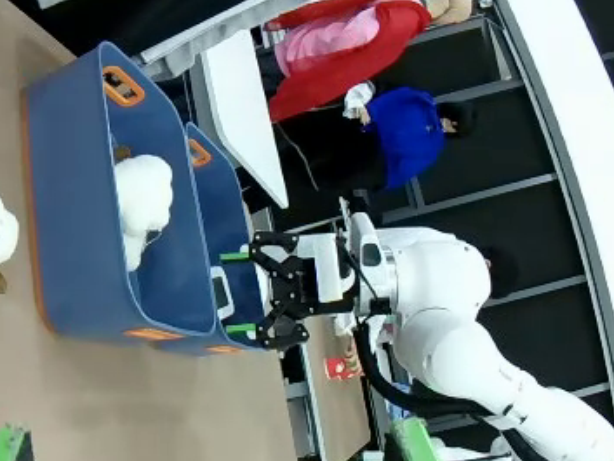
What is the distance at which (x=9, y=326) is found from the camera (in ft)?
1.51

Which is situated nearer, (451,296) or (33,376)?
(33,376)

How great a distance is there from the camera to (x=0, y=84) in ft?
1.74

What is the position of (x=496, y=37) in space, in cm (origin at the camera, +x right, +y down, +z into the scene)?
(169.1, -168.4, 521.3)

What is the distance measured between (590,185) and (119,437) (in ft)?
15.23

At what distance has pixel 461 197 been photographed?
16.600ft

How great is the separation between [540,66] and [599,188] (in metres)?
1.09

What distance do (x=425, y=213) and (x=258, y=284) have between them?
14.421 feet

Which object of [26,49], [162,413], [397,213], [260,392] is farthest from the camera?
[397,213]

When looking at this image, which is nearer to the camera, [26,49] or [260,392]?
[26,49]

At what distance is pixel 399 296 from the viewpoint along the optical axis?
2.521 feet

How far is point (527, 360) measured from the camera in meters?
4.63

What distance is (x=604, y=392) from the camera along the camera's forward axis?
435.8 centimetres

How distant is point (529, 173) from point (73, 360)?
4.86m

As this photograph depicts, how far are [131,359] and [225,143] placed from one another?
2.890 feet

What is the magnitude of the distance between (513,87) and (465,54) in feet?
1.74

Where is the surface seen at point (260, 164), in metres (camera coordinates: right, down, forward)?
(-0.126, -0.181, 1.716)

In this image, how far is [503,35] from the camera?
5214mm

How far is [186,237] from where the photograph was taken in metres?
0.69

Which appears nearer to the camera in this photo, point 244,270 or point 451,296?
point 451,296

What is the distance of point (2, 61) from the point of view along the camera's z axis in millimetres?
540

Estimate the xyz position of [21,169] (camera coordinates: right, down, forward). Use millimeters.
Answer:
(-257, -58, 531)

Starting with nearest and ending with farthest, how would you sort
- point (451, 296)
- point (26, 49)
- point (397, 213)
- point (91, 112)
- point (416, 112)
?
point (91, 112) → point (26, 49) → point (451, 296) → point (416, 112) → point (397, 213)
